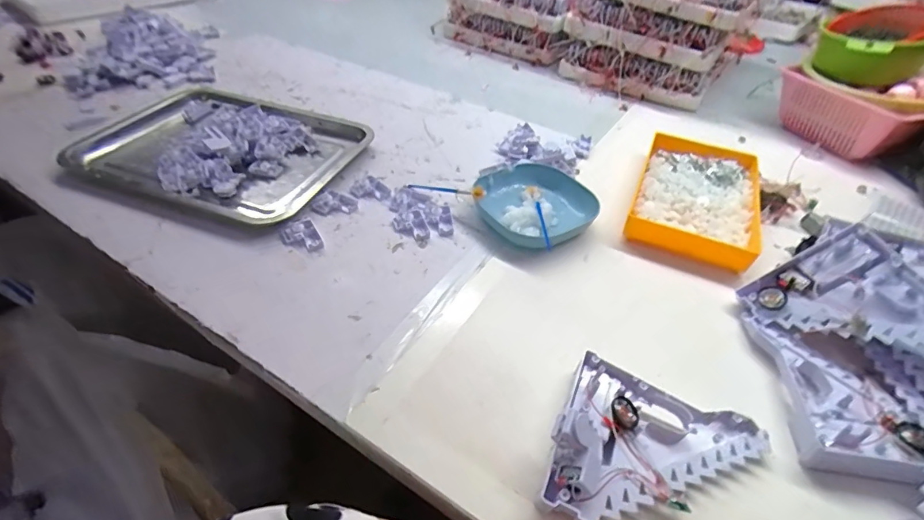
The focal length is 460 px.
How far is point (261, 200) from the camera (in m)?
0.626
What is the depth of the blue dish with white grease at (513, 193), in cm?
58.4
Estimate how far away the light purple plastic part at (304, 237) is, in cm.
52.3
